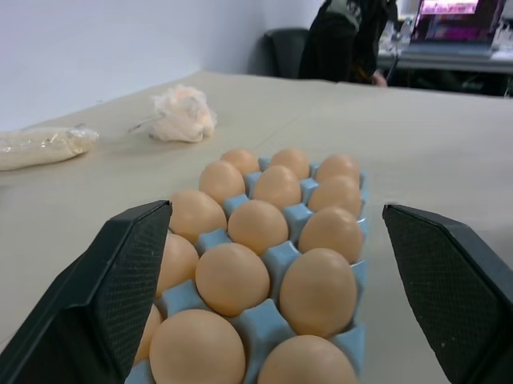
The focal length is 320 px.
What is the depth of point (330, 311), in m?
0.154
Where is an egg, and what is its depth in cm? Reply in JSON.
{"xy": [196, 348], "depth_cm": 12.9}
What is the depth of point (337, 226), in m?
0.193
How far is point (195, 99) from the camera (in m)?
0.448
